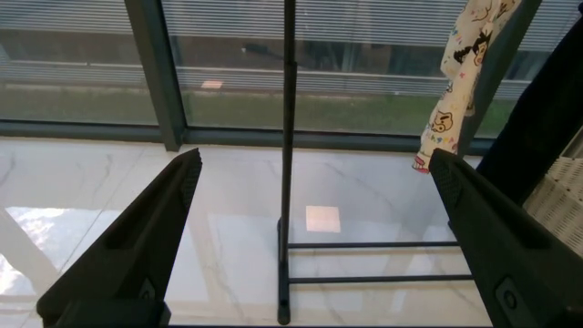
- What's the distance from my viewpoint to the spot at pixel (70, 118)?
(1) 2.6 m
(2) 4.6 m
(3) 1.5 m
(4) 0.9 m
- 3
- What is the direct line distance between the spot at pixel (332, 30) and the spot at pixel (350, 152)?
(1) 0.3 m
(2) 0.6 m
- 2
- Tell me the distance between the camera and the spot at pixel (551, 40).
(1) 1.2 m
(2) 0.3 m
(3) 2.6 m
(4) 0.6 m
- 1
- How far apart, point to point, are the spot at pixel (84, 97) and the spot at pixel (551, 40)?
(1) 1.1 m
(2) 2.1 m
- 2
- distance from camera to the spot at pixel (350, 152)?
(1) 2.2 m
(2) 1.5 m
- 2
